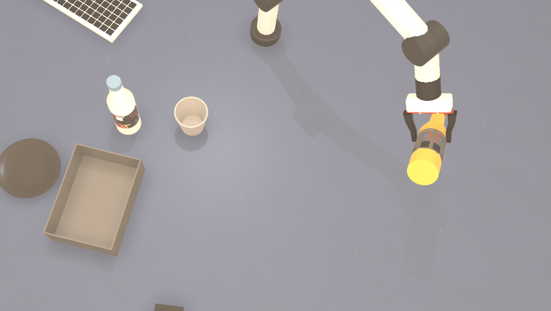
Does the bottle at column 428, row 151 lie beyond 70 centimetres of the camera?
yes
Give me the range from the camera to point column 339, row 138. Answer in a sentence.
The depth is 154 centimetres.
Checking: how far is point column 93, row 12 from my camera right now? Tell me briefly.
Maybe 158 centimetres.
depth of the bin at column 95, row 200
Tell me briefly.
Close to 143 centimetres.
